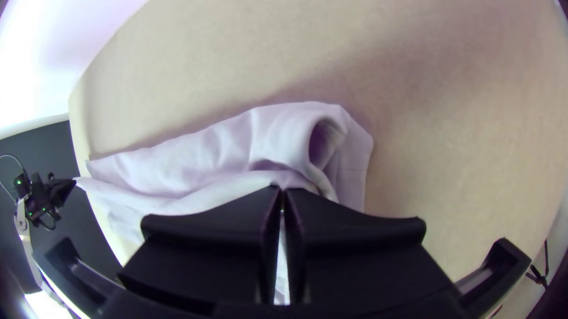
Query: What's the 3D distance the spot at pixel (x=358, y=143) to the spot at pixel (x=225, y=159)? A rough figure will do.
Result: I get 4 inches.
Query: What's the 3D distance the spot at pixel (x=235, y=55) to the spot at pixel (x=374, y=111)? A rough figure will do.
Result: I get 4 inches.
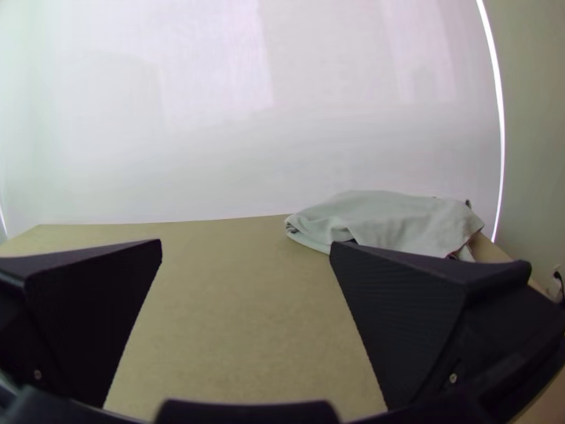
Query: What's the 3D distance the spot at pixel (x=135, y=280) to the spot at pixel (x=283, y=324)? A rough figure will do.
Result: I get 9 inches.
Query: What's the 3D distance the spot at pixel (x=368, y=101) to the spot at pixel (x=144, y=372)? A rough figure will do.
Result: I get 23 inches.
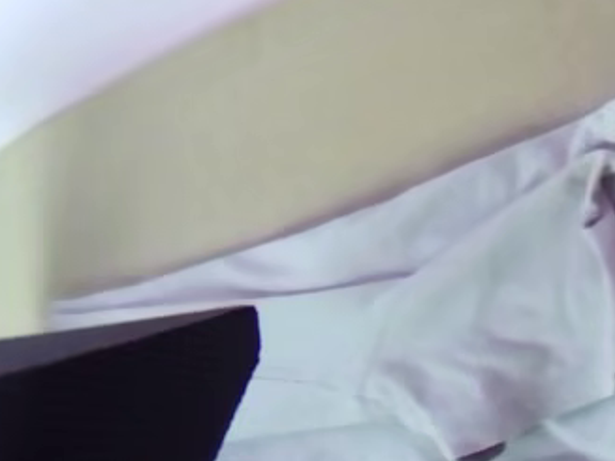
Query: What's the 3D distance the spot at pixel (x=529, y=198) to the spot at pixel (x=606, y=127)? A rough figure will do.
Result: I get 2 inches.
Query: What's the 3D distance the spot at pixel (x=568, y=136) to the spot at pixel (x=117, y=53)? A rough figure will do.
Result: I get 18 inches.
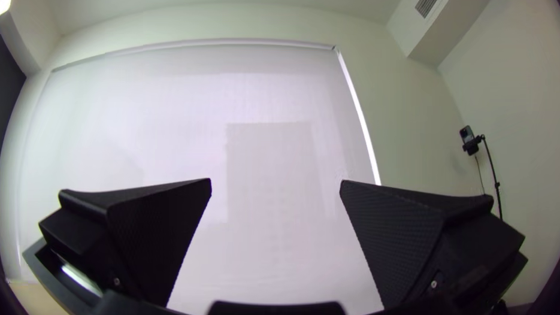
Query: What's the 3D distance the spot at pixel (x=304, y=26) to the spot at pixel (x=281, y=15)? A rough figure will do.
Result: I get 6 inches.
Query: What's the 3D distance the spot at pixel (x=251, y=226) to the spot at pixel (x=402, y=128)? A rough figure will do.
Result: I get 32 inches.
